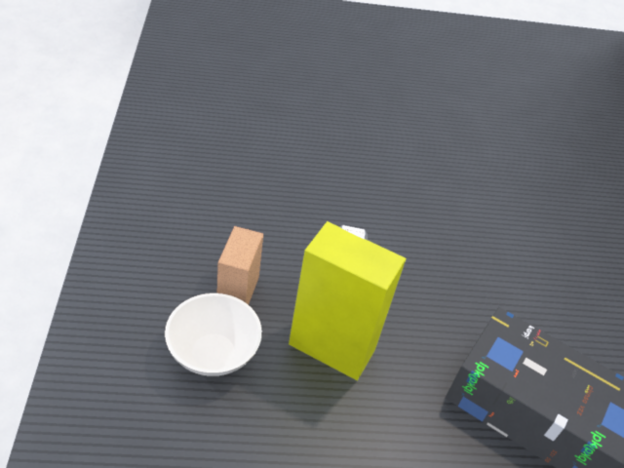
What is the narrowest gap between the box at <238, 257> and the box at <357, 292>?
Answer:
6.3 cm
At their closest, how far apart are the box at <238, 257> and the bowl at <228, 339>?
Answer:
1.1 cm
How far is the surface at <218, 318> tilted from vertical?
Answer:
39°
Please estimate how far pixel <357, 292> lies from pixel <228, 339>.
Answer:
18.0 cm
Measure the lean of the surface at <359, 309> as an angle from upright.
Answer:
0°
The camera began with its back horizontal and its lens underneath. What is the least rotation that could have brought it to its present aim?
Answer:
44°
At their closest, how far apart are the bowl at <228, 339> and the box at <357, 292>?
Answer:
3.4 cm
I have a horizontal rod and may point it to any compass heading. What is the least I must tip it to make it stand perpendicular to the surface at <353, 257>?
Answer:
90°
